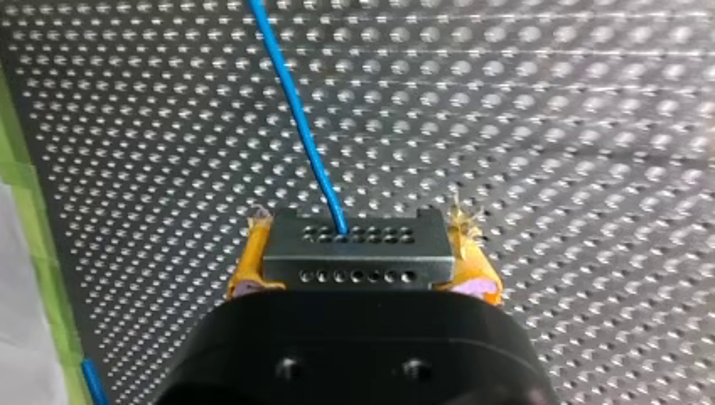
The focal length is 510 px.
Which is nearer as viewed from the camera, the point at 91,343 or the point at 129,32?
the point at 129,32

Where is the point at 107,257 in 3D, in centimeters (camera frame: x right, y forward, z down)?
(-25.5, 51.6, 4.1)

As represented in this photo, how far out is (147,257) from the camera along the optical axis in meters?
0.496

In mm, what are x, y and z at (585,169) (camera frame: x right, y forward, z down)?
(144, 324, -30)

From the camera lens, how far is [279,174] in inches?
15.99

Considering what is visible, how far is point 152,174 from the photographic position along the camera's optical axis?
0.452m

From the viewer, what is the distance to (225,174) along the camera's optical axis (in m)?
0.426

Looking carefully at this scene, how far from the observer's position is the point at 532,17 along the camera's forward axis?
0.989 feet

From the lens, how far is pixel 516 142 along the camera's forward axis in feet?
1.089

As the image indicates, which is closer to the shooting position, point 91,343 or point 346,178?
point 346,178

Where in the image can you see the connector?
[354,260]

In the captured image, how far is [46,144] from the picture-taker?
1.580 ft

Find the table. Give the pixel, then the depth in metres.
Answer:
[548, 127], 0.322 metres

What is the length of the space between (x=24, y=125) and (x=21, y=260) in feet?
0.519

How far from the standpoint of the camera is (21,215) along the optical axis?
1.738 feet

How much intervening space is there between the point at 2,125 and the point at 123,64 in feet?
0.532

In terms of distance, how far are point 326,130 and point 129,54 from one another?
178 millimetres

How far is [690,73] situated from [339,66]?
8.36 inches

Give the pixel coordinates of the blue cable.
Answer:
[297, 105]
